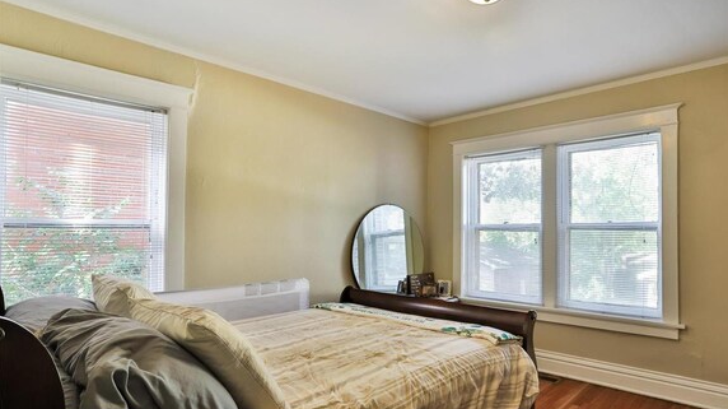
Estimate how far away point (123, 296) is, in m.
1.621
